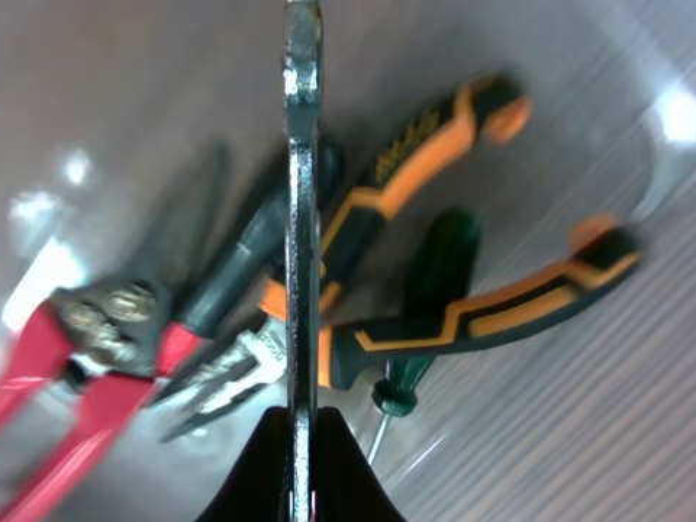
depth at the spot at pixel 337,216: 149 mm
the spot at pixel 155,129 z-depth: 149 mm
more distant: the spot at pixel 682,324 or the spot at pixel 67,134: the spot at pixel 682,324
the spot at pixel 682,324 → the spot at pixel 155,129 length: 207 mm
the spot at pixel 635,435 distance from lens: 202 mm
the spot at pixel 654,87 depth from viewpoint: 166 mm
